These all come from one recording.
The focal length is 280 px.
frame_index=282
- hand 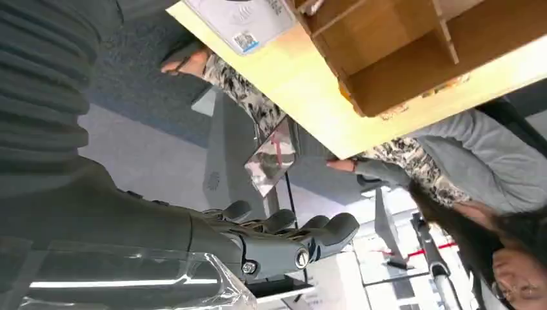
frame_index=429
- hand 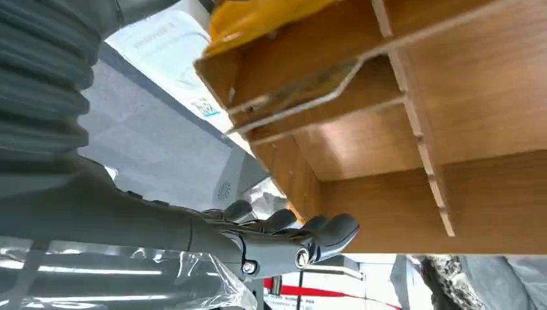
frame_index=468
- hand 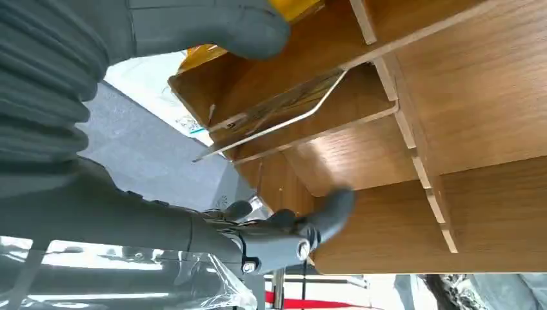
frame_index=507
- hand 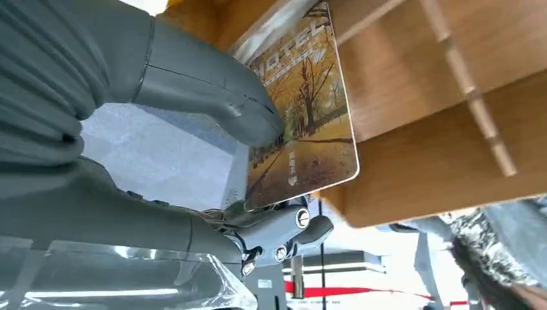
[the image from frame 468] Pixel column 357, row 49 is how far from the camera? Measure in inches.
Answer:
4.4 inches
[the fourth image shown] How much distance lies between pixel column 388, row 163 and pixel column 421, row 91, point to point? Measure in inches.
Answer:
1.9 inches
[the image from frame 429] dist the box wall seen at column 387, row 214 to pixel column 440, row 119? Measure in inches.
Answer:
3.0 inches
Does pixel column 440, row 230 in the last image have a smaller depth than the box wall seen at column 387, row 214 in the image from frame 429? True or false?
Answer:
false
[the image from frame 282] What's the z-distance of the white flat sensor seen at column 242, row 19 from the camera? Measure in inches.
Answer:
11.3 inches
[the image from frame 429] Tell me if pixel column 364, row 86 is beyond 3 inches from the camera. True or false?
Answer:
true
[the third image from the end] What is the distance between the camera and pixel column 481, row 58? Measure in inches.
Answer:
5.7 inches
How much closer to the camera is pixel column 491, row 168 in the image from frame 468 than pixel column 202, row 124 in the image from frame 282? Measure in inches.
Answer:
59.2 inches
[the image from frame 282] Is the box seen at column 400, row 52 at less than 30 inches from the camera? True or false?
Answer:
true
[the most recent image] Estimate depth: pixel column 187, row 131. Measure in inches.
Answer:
63.9 inches
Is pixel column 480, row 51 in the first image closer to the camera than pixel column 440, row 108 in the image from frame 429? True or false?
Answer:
false
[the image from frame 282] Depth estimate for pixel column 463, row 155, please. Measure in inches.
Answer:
31.0 inches
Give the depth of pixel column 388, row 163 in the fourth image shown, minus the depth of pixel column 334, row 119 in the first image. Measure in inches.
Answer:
-14.3 inches
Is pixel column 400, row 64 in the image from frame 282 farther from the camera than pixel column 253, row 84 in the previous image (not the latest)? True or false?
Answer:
true
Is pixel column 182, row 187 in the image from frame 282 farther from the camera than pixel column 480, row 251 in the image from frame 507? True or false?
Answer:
true
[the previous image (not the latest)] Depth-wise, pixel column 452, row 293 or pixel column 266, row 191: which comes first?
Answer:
pixel column 266, row 191
